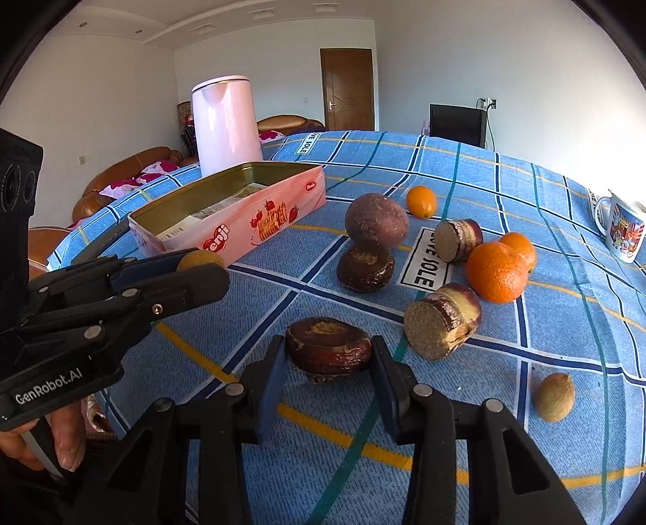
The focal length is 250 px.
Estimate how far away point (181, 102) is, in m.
3.030
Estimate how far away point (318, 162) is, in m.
0.445
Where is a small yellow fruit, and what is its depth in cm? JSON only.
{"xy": [196, 257], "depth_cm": 11.4}
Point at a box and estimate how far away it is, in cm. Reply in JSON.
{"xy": [281, 192], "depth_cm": 22.3}
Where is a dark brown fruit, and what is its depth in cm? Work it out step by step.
Pixel: (326, 347)
Edge pixels: (286, 347), (371, 347)
Apparent size = 371 - 286 = 85 px
Physical size ≈ 3.7 cm
Distance from the camera = focal length * physical size / apparent size = 250 * 3.7 / 85 = 10.9 cm
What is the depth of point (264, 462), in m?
0.081
